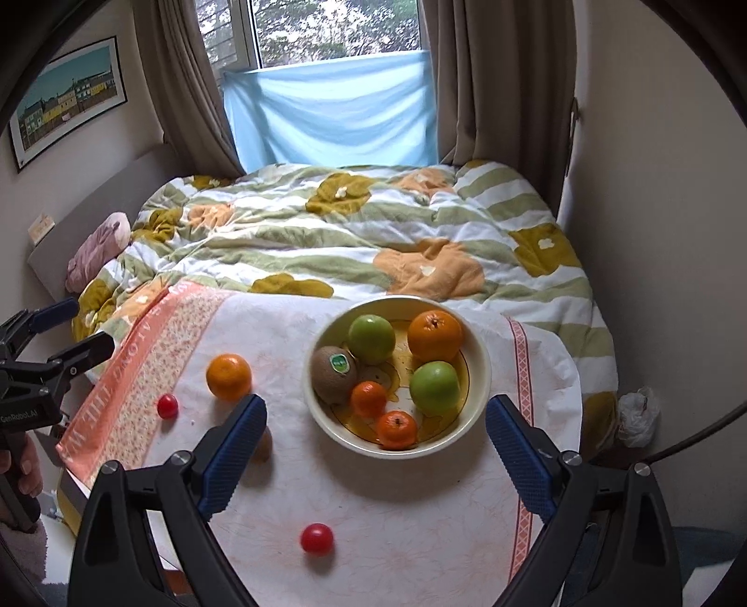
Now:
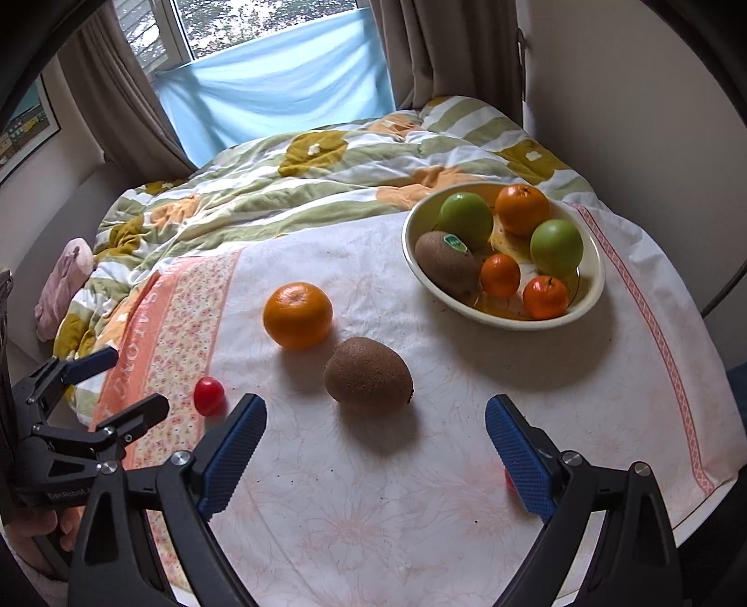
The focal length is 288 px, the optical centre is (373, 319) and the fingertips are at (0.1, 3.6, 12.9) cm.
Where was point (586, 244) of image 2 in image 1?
[476, 389]
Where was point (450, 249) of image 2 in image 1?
[331, 369]
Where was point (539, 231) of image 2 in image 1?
[422, 371]
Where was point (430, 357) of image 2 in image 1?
[297, 438]
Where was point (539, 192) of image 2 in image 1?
[453, 324]
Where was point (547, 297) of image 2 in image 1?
[390, 432]
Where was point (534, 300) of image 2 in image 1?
[381, 430]
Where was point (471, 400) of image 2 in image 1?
[309, 478]
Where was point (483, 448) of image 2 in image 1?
[303, 512]
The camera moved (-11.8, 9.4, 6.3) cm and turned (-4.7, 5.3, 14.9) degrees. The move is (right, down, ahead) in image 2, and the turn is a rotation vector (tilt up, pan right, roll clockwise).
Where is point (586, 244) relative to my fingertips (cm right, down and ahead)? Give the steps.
Match in image 1: (476, 389)
Lens distortion: too large to triangulate
Depth ~ 22.1 cm
Right of the camera ~ 21.1 cm
Down from the camera ~ -7.5 cm
From the fingertips = (right, down, depth) - fingertips = (21.1, -7.5, 22.1) - (0.1, 3.6, 12.9) = (21.0, -11.1, 9.2) cm
Between the fingers? no
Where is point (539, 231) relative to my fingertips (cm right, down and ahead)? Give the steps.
Match in image 1: (422, 371)
Lens distortion: too large to triangulate
Depth ~ 21.4 cm
Right of the camera ~ 14.6 cm
Down from the camera ~ -7.7 cm
From the fingertips = (right, down, depth) - fingertips = (14.6, -7.7, 21.4) - (0.1, 3.6, 12.9) = (14.5, -11.3, 8.5) cm
Between the fingers? no
